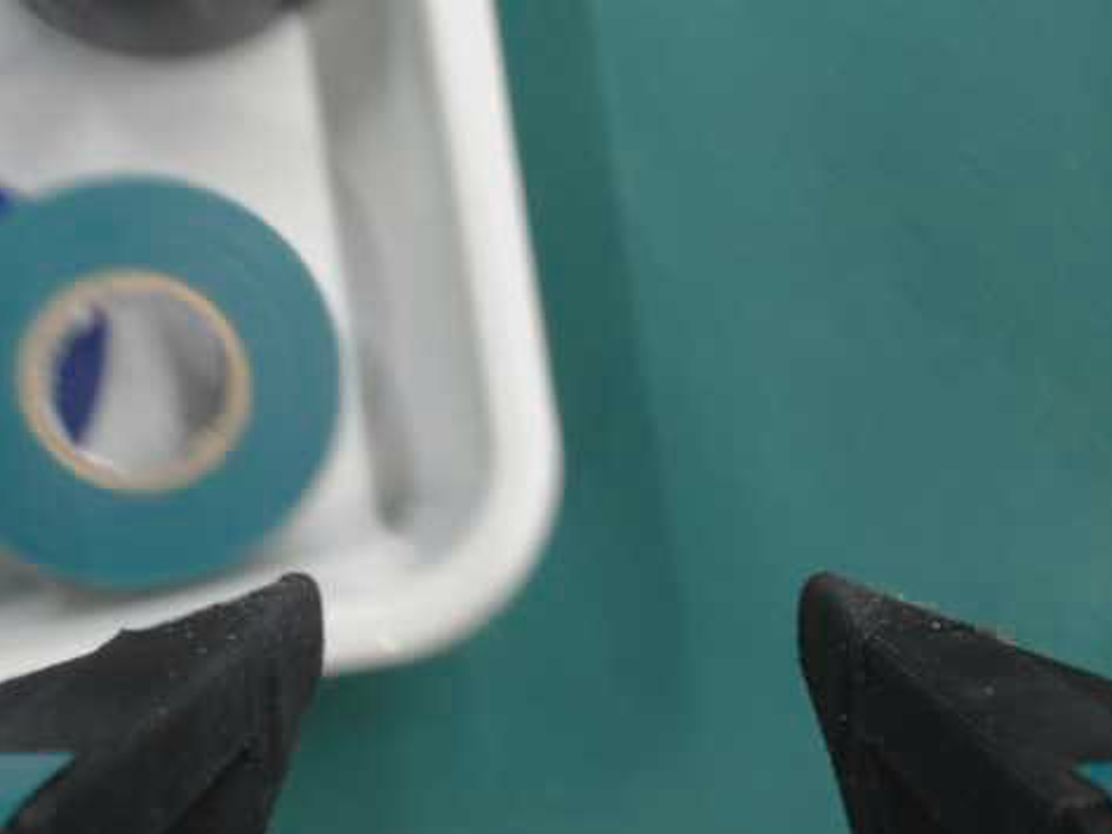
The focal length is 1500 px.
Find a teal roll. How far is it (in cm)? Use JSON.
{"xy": [95, 527], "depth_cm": 25.5}
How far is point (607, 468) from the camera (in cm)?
27.1
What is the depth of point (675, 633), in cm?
26.8
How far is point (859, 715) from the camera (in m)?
0.138
